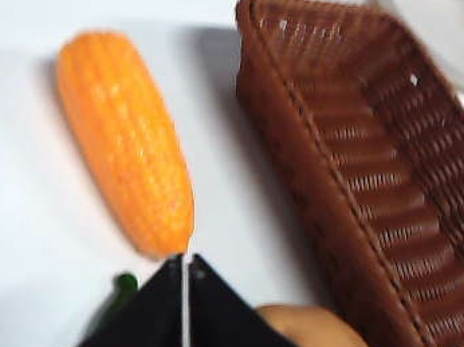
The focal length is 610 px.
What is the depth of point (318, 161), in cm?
35.1
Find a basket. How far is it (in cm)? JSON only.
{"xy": [417, 219], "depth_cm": 45.0}
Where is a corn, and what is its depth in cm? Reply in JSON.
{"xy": [125, 138], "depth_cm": 31.5}
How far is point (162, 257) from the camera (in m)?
0.323
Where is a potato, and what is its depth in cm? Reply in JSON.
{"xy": [323, 346], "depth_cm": 27.7}
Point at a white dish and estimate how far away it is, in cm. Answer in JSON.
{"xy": [444, 18], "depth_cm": 71.1}
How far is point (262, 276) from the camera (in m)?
0.365
